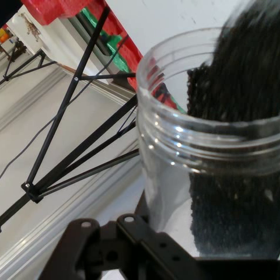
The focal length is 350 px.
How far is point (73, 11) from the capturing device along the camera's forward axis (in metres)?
0.711

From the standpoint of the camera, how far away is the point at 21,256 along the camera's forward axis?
1.079 meters

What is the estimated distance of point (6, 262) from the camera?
3.534 ft

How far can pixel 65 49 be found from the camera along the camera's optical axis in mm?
1546

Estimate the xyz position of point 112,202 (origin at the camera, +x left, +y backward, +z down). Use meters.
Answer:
(0.084, -1.098, 0.196)

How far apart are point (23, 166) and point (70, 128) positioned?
1.002ft

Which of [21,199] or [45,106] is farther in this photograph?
[45,106]

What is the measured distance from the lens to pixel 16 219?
130.7 centimetres

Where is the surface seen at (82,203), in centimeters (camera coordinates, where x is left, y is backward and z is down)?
(18.3, -111.3, 20.2)

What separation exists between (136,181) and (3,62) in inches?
96.62

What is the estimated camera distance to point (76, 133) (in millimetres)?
1725

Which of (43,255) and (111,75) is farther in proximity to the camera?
(43,255)

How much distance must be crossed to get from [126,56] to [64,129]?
89.8cm

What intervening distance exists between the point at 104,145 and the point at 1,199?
35.51 inches

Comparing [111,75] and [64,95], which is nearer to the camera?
[111,75]

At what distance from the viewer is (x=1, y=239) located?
1275 mm

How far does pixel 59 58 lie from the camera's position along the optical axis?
73.13 inches
